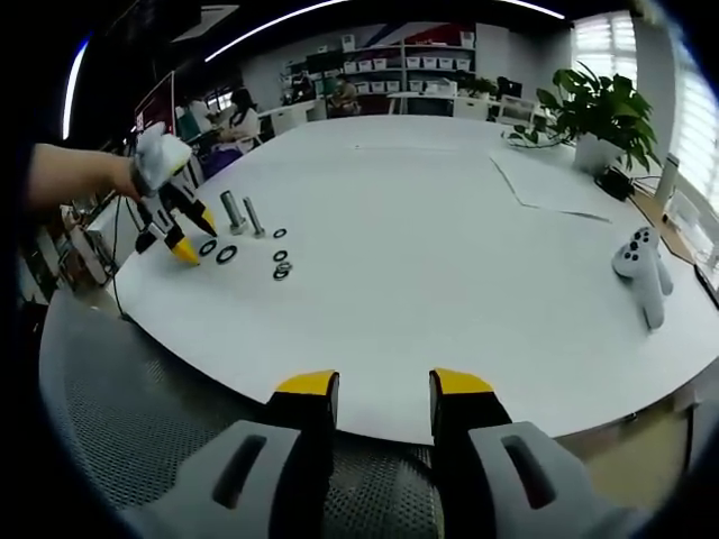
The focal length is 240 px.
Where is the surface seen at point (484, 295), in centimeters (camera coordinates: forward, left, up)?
(20.0, -10.3, -2.6)

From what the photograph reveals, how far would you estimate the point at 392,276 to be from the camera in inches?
9.01

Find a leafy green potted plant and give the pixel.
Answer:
(601, 107)

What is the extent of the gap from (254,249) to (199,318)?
11.8cm

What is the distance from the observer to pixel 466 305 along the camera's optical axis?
0.640 ft

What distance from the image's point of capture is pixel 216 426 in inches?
4.98

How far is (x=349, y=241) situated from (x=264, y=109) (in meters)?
5.74

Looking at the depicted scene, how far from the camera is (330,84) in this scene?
310.9cm

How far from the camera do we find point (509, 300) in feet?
0.63

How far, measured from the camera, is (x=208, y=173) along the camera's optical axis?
1675 millimetres

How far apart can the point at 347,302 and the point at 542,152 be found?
737mm

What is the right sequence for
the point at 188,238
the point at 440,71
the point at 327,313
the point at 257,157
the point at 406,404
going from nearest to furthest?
the point at 406,404 → the point at 327,313 → the point at 188,238 → the point at 257,157 → the point at 440,71

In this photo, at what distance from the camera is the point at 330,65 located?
2.75m

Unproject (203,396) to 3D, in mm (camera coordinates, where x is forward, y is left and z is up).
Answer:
(146, 150, -115)

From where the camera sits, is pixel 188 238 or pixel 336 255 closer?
pixel 336 255

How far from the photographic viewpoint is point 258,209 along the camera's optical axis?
14.64 inches

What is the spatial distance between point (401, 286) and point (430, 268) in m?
0.04

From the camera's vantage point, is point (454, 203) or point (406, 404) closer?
point (406, 404)
